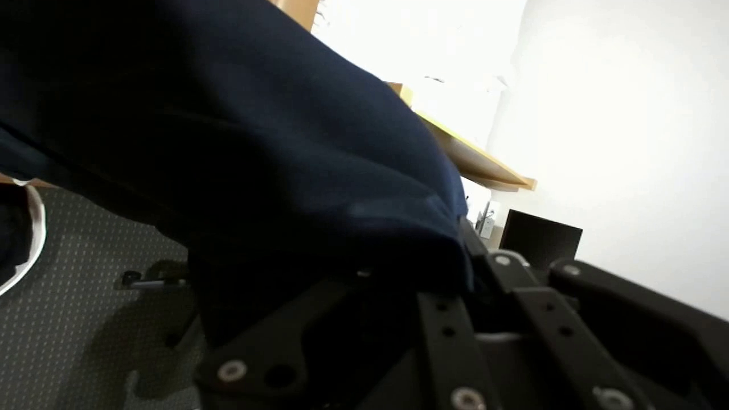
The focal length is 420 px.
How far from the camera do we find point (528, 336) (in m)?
0.093

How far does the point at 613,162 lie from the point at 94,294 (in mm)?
2052

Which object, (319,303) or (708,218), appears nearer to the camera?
(319,303)

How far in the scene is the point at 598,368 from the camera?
7.5 cm

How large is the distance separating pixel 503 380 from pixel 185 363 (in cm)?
172.8

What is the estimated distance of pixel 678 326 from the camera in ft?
0.318

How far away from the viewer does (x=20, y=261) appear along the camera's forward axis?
0.957 meters

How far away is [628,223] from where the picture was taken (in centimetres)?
177.2

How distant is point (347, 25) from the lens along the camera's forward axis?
1.537 m

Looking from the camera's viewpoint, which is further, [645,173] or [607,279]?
[645,173]

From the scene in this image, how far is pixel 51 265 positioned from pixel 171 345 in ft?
1.744

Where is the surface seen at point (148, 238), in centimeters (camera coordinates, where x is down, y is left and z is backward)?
(10.6, 70.1, -133.7)

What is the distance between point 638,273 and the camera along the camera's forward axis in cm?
171.4

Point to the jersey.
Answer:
(342, 148)

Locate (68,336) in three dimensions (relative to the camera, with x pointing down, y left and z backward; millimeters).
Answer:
(374, 852, -1190)

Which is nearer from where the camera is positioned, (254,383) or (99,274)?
(254,383)

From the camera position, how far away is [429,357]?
79mm

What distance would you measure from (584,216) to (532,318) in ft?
6.648
